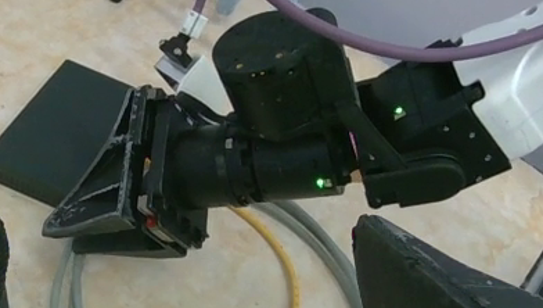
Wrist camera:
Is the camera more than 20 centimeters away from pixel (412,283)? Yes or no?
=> no
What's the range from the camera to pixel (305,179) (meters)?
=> approx. 0.361 meters
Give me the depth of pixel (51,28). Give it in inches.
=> approx. 25.7 inches
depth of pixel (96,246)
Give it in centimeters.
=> approx. 43.2 centimeters
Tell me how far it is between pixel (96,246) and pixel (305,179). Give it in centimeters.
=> approx. 17.4 centimeters
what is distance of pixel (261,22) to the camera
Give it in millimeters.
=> approx. 338 millimeters
